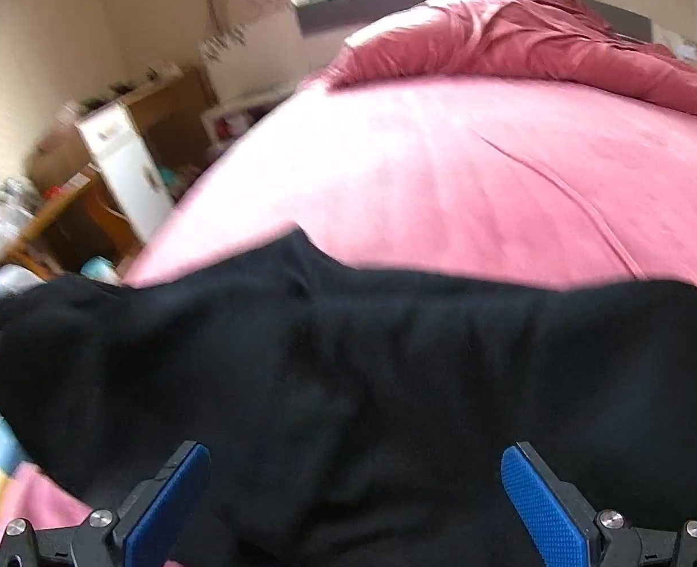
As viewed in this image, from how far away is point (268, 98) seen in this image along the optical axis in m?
1.55

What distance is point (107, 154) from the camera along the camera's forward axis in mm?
1151

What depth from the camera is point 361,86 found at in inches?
36.96

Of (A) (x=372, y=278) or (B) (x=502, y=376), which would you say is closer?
(B) (x=502, y=376)

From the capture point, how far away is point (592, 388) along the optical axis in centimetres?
14.2

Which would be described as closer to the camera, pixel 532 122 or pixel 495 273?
pixel 495 273

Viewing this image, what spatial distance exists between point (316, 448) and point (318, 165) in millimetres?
409

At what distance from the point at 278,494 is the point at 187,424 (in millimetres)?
78

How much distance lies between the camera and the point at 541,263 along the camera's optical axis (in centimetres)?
24.4

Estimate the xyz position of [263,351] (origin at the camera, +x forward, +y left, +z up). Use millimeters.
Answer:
(204, 51, -40)

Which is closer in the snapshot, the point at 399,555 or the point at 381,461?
the point at 399,555

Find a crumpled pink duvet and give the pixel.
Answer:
(557, 39)

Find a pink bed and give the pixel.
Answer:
(471, 170)

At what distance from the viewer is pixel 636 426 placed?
11.7 centimetres

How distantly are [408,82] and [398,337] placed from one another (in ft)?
3.04

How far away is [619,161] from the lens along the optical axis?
1.211 ft

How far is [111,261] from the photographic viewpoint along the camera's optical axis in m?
1.26

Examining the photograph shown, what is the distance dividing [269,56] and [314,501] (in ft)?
6.57

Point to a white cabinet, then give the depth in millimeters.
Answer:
(130,165), 1292 millimeters

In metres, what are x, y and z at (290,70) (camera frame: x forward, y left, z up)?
(1.631, 0.309, 1.161)
